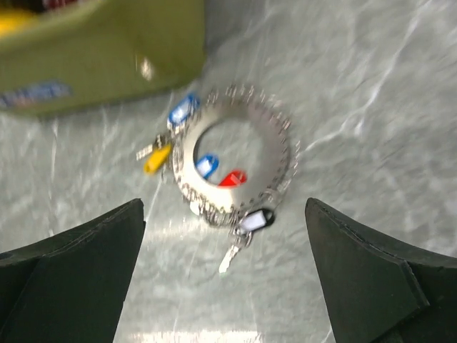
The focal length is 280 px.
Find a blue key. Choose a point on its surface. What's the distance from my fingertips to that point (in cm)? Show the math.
Where the fingertips would meet: at (223, 205), depth ≈ 14.9 cm
Blue key: at (207, 164), depth ≈ 33.8 cm
Ahead = object depth − fingertip depth = 33.8 − 14.9 = 18.9 cm
Right of the fingertips ≈ -2.6 cm
Down from the fingertips ≈ -2.5 cm
Straight-line distance = √(ahead² + right² + down²) = √(18.9² + (-2.6)² + (-2.5)²) = 19.2 cm
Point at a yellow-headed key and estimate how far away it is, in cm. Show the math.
Pixel: (159, 156)
Edges: (145, 172), (170, 144)
Apparent size = √((170 − 145)² + (172 − 144)²) = 38 px
Real size ≈ 4.9 cm
Depth = focal length × real size ÷ apparent size = 280 × 4.9 ÷ 38 = 36.1 cm
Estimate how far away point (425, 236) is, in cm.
25.7
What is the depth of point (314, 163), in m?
0.303
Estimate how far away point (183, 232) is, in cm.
32.7
